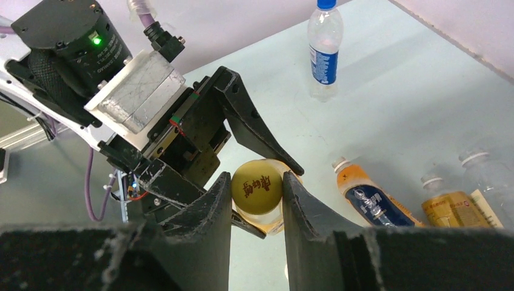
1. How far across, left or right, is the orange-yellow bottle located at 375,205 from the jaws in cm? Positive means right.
18.1
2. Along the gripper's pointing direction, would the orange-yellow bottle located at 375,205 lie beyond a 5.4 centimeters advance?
Yes
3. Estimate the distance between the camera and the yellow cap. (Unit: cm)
13.2
